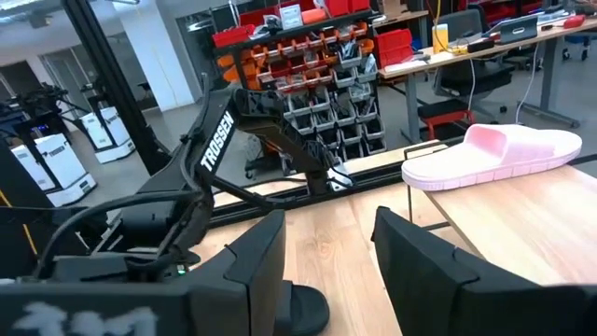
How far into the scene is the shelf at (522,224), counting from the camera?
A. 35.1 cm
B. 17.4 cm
A
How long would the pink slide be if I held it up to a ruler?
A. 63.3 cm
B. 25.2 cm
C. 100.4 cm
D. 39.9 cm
B
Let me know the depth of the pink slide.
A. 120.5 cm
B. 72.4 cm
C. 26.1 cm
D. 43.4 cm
D
